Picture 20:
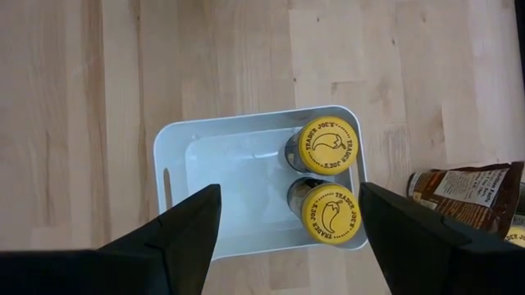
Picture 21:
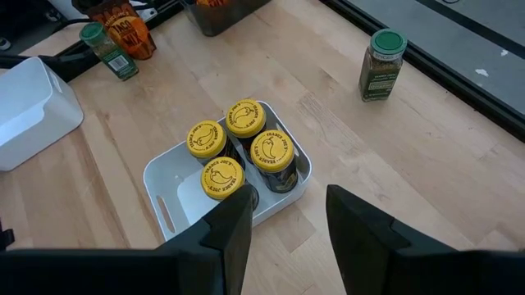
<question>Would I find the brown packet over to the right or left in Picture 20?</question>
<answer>right</answer>
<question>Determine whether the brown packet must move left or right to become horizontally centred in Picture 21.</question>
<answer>right</answer>
